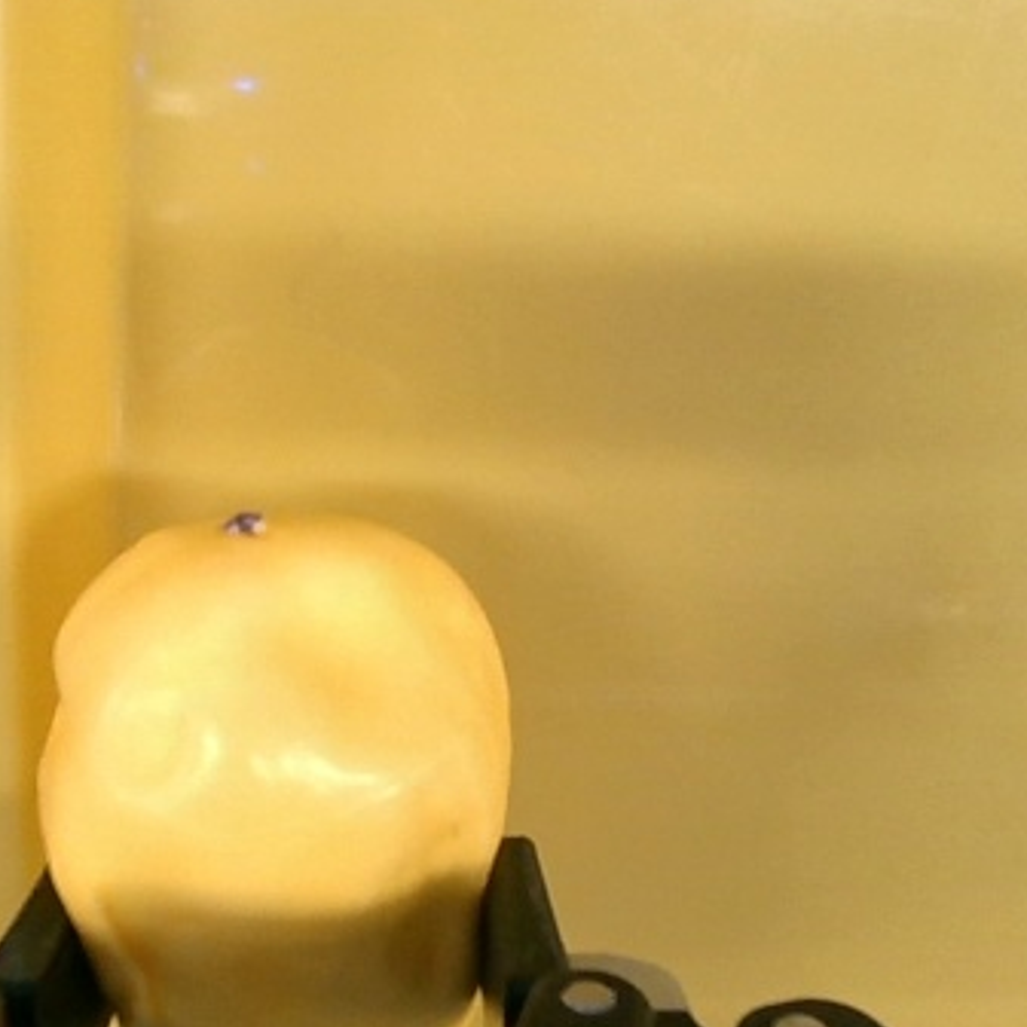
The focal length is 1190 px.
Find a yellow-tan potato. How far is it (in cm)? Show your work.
Pixel: (273, 753)
Opposite edges: (41, 839), (489, 860)
Span in the image = √((489 − 41)² + (860 − 839)²) = 448 px
Actual span ≈ 5.3 cm
Distance = focal length × actual span / span in the image = 1190 × 5.3 / 448 = 14.1 cm
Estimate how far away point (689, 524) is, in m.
0.191
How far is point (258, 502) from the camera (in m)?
0.183
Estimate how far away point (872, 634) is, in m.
0.203
